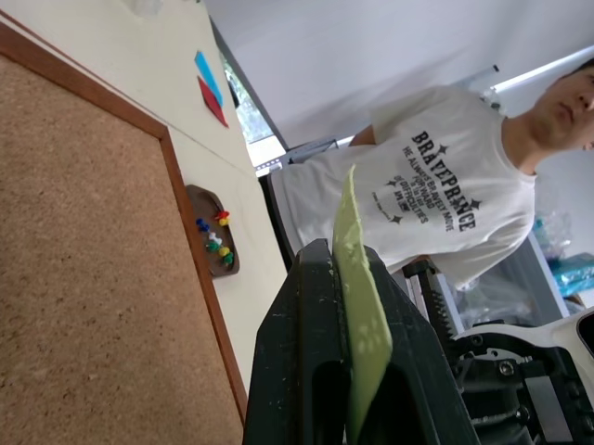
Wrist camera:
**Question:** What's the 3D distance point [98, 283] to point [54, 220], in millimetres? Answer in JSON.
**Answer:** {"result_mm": 35}

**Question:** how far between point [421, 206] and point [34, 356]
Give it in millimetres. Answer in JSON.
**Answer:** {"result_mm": 853}

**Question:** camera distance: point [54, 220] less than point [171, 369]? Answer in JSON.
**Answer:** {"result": true}

